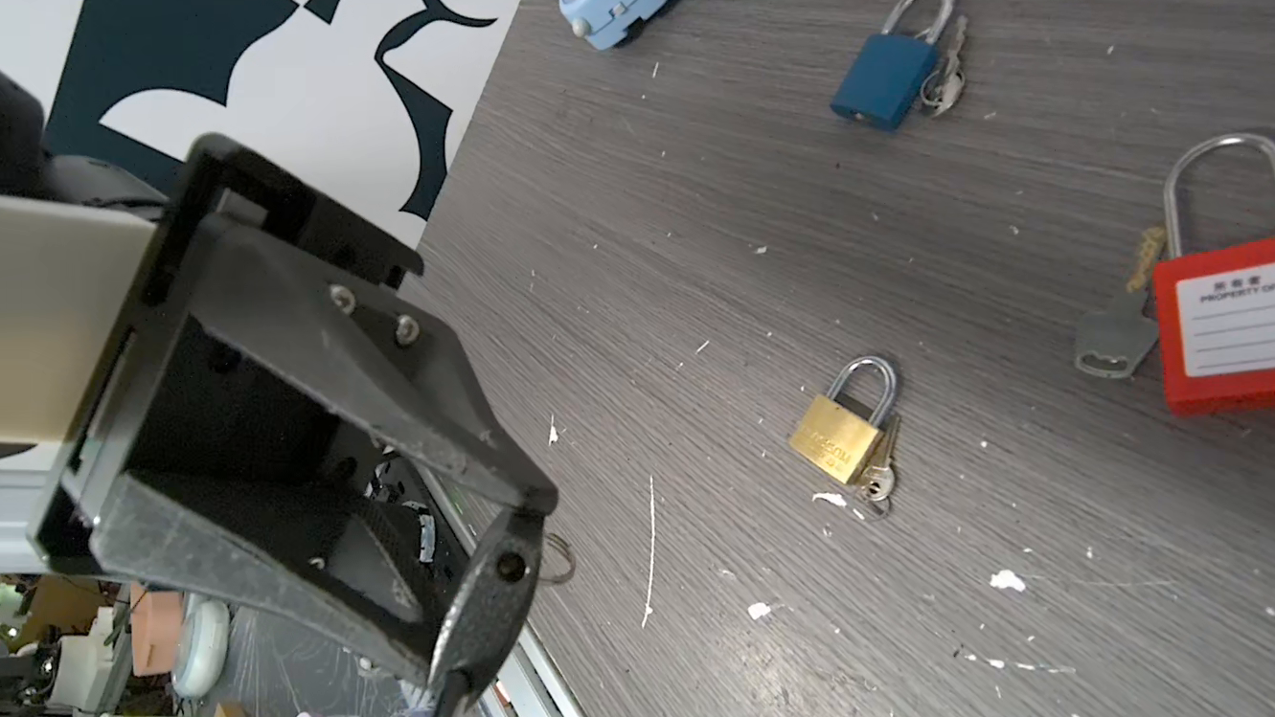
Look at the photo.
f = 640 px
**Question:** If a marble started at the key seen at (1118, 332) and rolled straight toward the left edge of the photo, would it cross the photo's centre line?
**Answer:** yes

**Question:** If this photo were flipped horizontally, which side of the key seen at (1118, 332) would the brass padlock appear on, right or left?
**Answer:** right

